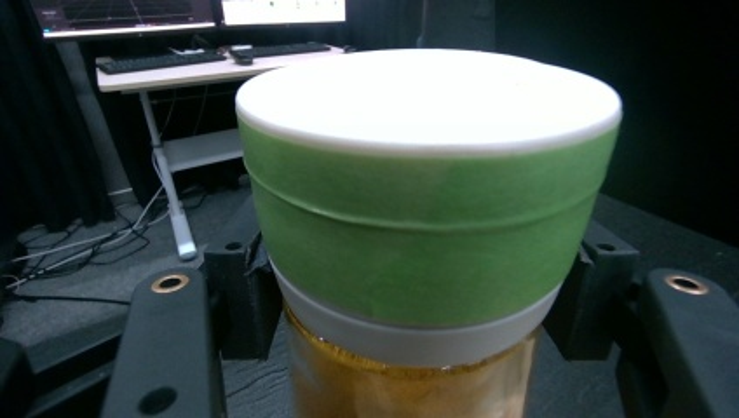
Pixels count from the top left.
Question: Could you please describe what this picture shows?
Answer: A container with a white lid and a green band around it is held between black gripper fingers, with a desk, keyboards and lit screens in the background.

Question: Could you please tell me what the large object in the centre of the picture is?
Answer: It is a round container with a white lid, a green band and an amber-coloured lower part.

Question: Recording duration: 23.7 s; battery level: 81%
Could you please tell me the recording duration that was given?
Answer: 23.7 s

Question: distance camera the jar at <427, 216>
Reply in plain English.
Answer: 5 centimetres.

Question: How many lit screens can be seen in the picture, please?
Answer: Two screens

